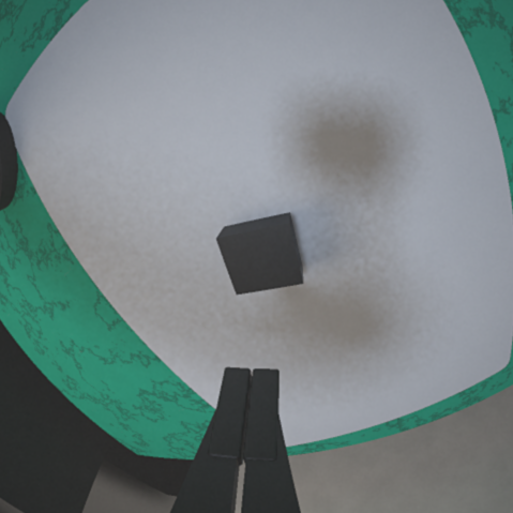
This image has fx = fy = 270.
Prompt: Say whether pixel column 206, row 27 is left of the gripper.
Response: Yes

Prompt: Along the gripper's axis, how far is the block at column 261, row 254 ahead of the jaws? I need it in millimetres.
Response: Around 64 mm to go.

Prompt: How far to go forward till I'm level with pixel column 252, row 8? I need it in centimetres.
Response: Roughly 8.3 cm.

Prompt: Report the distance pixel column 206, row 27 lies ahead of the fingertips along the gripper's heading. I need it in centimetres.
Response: I'd say 8.4 cm.

